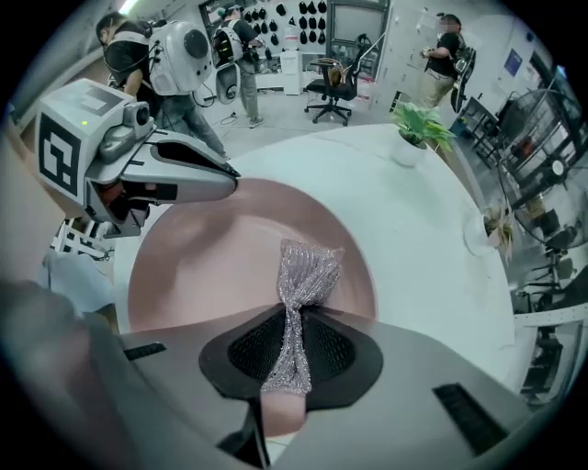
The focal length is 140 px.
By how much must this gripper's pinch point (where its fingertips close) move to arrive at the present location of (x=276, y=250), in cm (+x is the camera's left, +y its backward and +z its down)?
(1.3, -3.2, -3.9)

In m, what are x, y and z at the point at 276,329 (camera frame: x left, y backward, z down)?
(0.014, -0.089, 0.067)

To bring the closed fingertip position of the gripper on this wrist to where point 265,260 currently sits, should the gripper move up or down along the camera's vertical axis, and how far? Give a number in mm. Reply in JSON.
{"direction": "up", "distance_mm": 29}

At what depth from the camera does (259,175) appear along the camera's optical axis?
18.0 cm

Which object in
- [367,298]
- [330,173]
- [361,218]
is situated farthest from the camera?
[330,173]

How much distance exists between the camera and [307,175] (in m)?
0.177

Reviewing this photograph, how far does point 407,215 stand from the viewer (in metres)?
0.150

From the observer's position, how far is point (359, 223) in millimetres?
149

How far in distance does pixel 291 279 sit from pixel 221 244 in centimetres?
9.0

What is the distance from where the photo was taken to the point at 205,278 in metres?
0.132

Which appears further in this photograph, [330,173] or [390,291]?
[330,173]

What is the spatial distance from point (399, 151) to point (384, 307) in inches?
8.72

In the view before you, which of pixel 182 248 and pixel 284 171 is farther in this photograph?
pixel 284 171

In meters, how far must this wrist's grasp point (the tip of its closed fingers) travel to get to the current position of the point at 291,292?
0.008

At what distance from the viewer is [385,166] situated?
181mm

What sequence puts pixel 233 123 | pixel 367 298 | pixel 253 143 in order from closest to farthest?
1. pixel 367 298
2. pixel 253 143
3. pixel 233 123

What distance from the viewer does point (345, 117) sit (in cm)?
142.2

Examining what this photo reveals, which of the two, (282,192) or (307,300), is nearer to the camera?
(307,300)

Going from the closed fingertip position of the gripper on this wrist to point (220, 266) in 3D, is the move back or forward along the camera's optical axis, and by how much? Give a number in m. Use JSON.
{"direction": "forward", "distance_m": 0.030}

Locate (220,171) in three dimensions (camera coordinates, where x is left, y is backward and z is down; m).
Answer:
(0.077, -0.123, -0.067)

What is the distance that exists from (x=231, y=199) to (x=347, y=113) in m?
2.345

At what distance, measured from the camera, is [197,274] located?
133mm

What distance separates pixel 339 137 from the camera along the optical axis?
208 millimetres

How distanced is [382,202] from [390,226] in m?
0.034

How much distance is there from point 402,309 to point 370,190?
14.8 centimetres

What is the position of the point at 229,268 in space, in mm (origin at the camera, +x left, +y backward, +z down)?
(70, -135, 34)

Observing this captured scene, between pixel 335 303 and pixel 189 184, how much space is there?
165mm
